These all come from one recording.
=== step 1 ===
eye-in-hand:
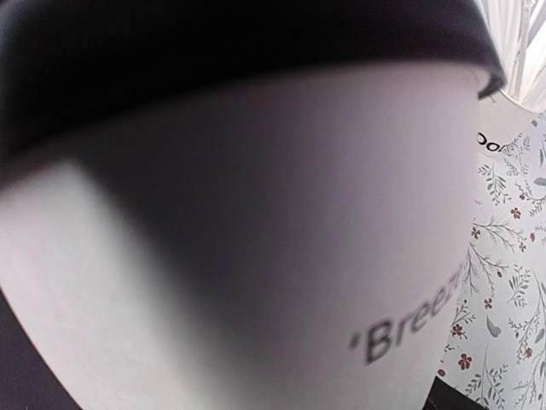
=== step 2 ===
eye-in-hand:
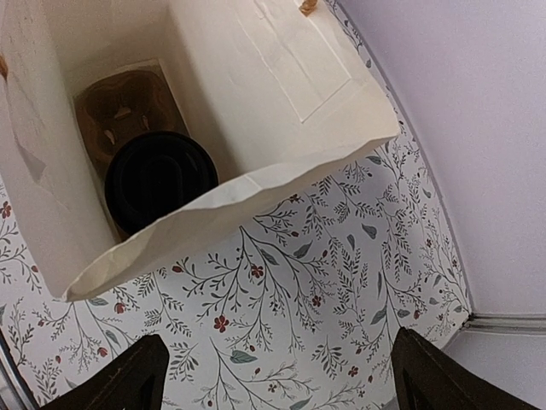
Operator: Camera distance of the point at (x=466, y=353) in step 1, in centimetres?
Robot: 22.6 cm
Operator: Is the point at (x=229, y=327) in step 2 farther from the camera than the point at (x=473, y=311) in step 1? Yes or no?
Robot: yes
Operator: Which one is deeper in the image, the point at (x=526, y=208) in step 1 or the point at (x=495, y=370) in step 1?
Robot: the point at (x=526, y=208) in step 1
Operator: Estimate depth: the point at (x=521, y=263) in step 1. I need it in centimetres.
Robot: 25.6 cm
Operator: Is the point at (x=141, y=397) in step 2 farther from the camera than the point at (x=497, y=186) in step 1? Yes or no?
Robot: no
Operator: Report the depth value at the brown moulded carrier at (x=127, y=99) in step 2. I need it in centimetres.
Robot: 29.2 cm
